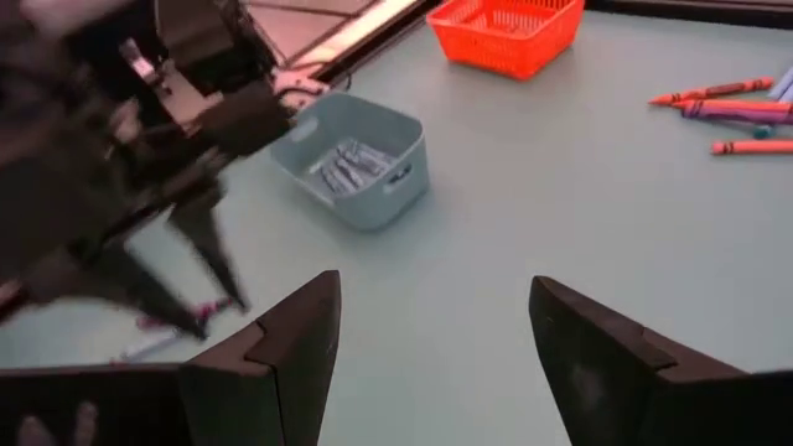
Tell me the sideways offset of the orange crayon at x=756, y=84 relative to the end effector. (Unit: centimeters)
29.1 cm to the right.
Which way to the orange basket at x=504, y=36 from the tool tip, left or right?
Right.
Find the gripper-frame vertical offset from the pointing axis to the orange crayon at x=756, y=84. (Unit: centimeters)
4.9 cm up.
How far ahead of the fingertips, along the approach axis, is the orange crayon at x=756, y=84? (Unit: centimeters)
Approximately 26.3 cm.
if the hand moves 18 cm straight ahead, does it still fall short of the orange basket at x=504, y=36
Yes.
